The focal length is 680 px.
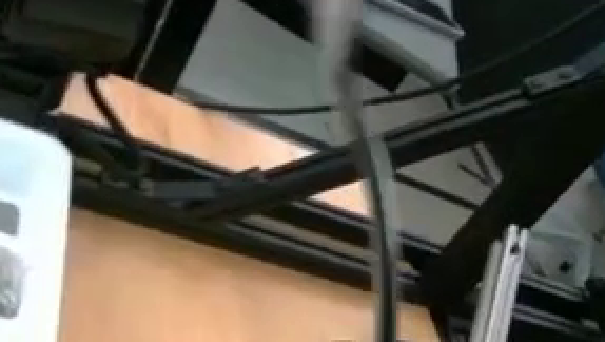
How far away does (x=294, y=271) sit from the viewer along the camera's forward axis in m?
0.518

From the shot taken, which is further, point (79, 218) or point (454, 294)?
point (454, 294)

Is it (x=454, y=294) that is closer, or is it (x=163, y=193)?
(x=163, y=193)

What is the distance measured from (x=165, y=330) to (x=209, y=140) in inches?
8.90

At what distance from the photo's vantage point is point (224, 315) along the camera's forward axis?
1.451 feet

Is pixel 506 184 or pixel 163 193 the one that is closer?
pixel 163 193

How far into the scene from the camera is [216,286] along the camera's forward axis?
460 mm

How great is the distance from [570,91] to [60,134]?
33.6 centimetres

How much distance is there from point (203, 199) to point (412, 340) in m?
0.200

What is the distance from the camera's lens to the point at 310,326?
481 millimetres

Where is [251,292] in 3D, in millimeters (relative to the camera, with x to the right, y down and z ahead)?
(-36, 86, 476)

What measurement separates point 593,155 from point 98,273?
1.138 ft

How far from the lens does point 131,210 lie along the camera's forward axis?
0.460m

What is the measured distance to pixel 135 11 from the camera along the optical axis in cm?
38.0

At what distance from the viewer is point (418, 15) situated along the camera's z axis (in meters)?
0.948

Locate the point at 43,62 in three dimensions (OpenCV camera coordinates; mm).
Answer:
(-150, -62, 404)

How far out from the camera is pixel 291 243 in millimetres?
514

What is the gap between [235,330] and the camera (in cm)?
43.8

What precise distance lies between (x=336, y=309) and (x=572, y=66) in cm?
23.6

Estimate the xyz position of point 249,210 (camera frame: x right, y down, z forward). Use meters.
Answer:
(-0.037, 0.028, 0.480)

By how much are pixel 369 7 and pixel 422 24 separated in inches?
3.85
